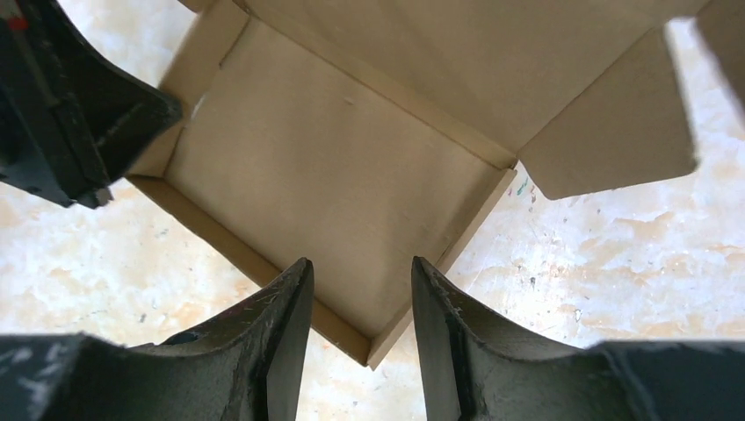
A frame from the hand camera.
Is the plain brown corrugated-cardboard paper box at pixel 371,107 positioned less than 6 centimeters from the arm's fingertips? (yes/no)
no
